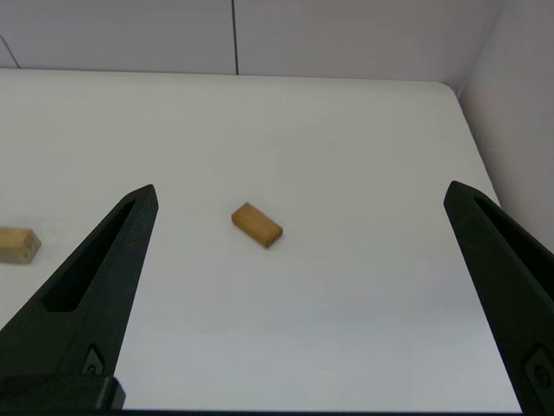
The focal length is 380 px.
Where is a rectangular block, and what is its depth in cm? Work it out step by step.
Location: (250, 219)
Edges: (236, 210), (276, 239)
Apparent size = √((276 - 236)² + (239 - 210)²) = 49 px
Actual size ≈ 6.0 cm
Distance = focal length × actual size / apparent size = 380 × 6.0 / 49 = 46.5 cm
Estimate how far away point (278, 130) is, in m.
0.56
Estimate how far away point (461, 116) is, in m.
0.58
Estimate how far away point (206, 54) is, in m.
0.60
